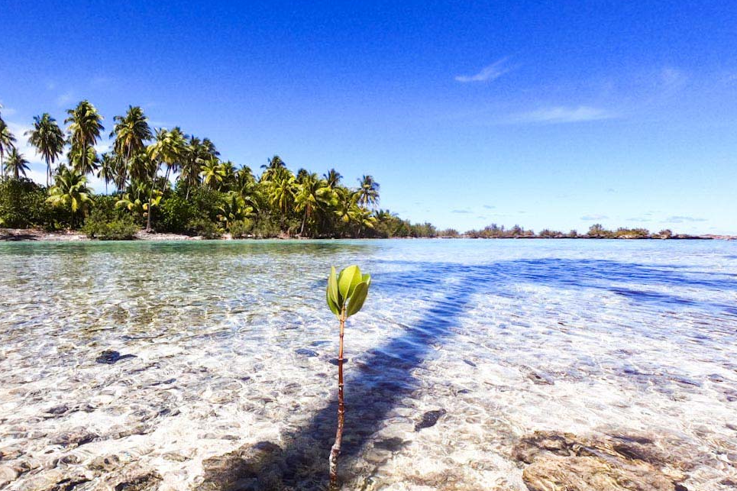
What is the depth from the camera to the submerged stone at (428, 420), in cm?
318.4
